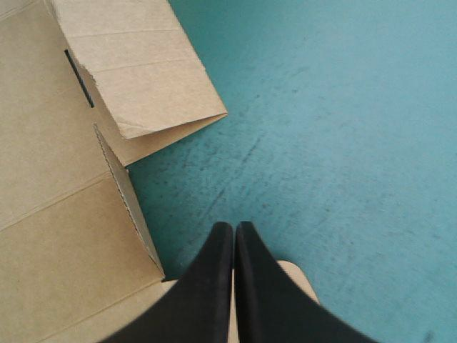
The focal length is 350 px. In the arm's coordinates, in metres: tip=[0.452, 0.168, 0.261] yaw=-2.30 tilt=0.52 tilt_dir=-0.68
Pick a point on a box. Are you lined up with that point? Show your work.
Box: at (58, 236)
Spot straight below the gripper: (234, 227)
Gap right in the picture ~ -0.149 m
Gap up in the picture ~ -0.011 m
Picture right, in the arm's axes = (cos(yaw), sin(yaw)) = (cos(-2.30), sin(-2.30)) = (-0.666, -0.746)
Picture up, in the arm's axes = (-sin(yaw), cos(yaw)) = (0.746, -0.666)
Move = gap right * picture right + gap up * picture up = -0.149 * (-0.666, -0.746) + (-0.011) * (0.746, -0.666) = (0.091, 0.118) m
New position = tip + move = (0.452, 0.168) + (0.091, 0.118) = (0.543, 0.286) m
Distance to move = sqrt(0.091**2 + 0.118**2) = 0.149 m
Lined up (within 0.02 m)? 0.149 >= 0.02, so no
